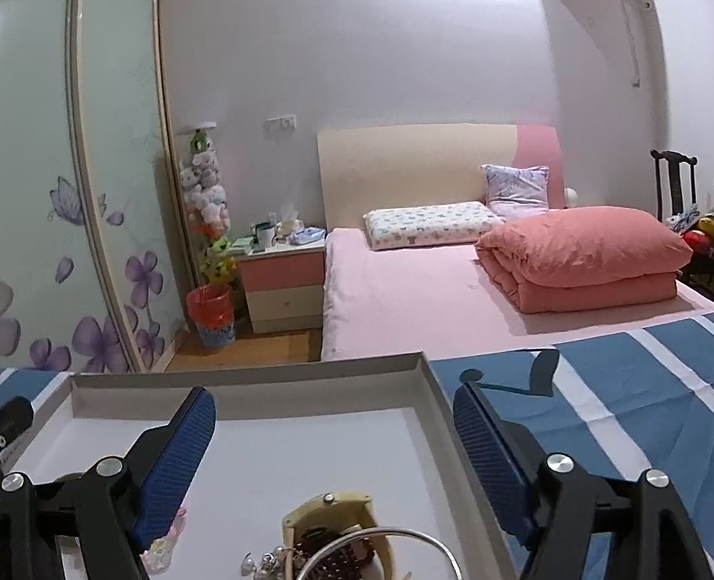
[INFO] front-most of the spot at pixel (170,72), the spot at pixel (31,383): The spot at pixel (31,383)
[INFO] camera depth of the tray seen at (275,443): 24 cm
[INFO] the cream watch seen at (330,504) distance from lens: 15 cm
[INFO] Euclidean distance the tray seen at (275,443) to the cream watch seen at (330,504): 10 cm
